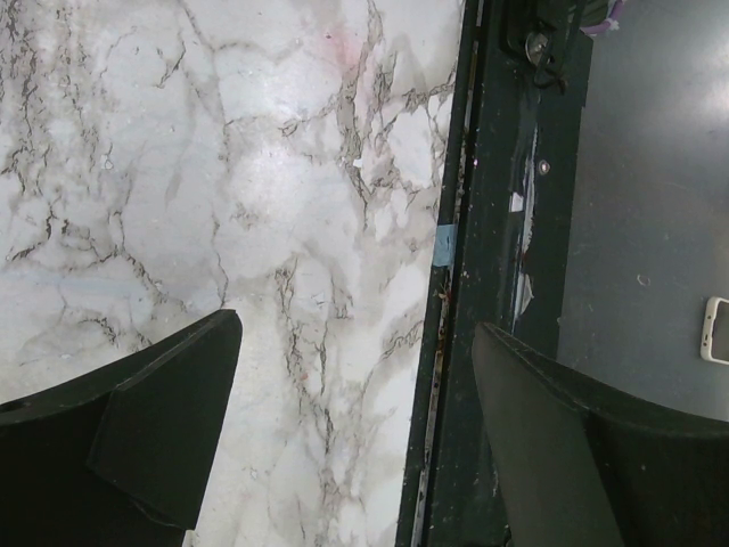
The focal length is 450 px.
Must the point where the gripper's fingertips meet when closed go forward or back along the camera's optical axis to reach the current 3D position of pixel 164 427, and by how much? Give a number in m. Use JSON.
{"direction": "back", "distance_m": 0.053}

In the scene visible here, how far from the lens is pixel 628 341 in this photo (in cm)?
46.5

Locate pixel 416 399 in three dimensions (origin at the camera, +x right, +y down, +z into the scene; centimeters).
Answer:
(3.7, 9.0, 33.3)

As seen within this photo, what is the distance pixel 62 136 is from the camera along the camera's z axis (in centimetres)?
21.5

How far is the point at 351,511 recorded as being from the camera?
1.000ft

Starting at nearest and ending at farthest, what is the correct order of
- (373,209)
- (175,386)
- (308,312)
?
(175,386) → (308,312) → (373,209)

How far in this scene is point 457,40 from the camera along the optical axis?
33.7 centimetres

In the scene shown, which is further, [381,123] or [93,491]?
[381,123]

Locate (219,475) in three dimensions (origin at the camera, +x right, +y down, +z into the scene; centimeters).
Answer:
(-8.7, 11.5, 25.9)

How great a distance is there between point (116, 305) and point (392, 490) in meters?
0.223

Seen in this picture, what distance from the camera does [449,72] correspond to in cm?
33.4

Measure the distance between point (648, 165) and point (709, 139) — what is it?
140 mm

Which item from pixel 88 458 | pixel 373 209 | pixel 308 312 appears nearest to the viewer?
pixel 88 458

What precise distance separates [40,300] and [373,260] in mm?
188

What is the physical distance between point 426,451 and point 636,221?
12.98 inches

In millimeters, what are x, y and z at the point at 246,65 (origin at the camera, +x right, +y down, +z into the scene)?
(-70, -124, 258)

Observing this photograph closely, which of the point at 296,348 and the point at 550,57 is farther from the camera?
the point at 550,57

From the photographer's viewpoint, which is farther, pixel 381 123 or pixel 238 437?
pixel 381 123

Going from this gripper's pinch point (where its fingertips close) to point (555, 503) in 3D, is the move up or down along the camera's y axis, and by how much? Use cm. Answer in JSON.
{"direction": "down", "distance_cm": 2.2}

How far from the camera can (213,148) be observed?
0.822ft

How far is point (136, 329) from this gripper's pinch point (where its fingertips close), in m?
0.144

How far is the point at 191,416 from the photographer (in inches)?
4.36

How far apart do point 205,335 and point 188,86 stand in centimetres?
18.1

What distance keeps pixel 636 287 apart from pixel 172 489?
49.6 cm

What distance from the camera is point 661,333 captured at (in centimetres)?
49.8

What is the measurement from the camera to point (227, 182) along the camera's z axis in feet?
0.837

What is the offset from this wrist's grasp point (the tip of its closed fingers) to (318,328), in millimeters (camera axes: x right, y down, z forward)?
(-25, 13, 138)
